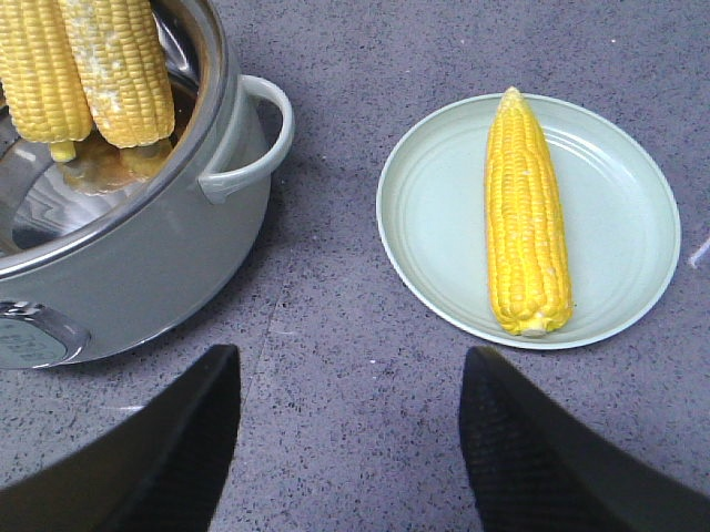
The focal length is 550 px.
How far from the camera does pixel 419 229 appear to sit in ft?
1.273

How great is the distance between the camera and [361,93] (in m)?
0.463

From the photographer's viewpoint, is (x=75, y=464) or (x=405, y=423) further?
(x=405, y=423)

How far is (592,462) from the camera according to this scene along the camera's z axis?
0.075 meters

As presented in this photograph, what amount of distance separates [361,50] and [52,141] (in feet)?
0.867

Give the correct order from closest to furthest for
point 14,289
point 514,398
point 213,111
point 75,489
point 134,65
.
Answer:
point 75,489, point 514,398, point 14,289, point 213,111, point 134,65

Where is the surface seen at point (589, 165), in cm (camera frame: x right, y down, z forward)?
(16.8, -6.0, 40.1)

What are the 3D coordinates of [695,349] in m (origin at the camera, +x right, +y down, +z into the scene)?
(0.214, 0.065, 0.352)

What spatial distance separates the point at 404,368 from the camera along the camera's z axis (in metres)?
0.352

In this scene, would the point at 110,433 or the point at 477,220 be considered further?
the point at 477,220

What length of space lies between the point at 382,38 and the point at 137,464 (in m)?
0.477

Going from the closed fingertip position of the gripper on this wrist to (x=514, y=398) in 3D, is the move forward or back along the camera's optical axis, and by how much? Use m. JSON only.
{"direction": "back", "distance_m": 0.027}

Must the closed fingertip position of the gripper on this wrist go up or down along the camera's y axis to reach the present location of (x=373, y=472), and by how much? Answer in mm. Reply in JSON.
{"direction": "down", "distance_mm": 102}

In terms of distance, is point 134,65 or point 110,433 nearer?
point 110,433

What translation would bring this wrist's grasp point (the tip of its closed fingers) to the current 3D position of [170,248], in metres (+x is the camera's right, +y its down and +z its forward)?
(-0.097, -0.030, 0.165)

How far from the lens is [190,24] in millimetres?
323

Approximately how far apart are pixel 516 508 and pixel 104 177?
1.200 ft

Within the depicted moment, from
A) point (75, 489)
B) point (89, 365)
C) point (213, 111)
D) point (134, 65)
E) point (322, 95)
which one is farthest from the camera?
point (322, 95)

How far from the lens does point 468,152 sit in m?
0.415

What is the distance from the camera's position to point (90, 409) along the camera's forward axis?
1.138ft

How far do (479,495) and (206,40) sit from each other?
0.279m

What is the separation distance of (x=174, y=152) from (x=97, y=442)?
0.217 metres

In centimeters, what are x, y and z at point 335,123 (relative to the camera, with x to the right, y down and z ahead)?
(-1.8, -10.2, 44.9)

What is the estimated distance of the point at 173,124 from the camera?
36.3 cm

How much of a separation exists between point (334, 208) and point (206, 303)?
0.118m

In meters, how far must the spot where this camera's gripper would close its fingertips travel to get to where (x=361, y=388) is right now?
0.234

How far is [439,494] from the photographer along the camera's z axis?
318 mm
